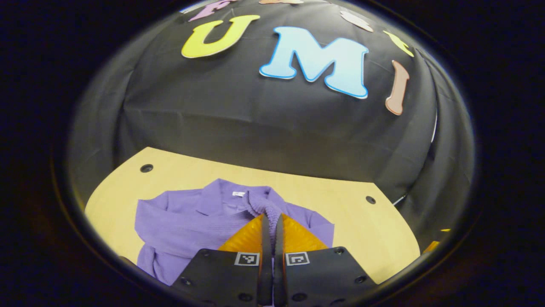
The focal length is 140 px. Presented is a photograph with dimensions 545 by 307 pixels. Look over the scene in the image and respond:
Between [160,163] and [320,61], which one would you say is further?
[160,163]

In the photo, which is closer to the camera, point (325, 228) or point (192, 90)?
point (325, 228)

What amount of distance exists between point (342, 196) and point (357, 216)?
0.416ft

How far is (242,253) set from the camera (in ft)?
0.20

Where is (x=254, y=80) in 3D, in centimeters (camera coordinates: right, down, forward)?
(-6.1, -30.0, 40.6)

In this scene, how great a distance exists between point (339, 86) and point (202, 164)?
635 mm

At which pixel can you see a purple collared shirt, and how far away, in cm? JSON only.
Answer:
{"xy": [187, 222], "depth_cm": 22.2}

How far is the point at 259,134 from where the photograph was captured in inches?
19.54

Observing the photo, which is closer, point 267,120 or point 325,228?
point 325,228

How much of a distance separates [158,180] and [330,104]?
2.228 ft

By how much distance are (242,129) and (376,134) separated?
58.3 centimetres

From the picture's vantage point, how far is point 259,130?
1.605 feet

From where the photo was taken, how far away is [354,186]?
0.55 meters

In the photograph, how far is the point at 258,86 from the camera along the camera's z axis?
41.5 cm

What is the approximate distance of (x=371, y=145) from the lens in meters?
0.51

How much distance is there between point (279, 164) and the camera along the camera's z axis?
0.56m

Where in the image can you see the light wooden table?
(375, 238)

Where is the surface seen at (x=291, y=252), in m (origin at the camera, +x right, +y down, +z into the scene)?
(0.012, 0.071, 0.067)

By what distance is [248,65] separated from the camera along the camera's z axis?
37.7 centimetres
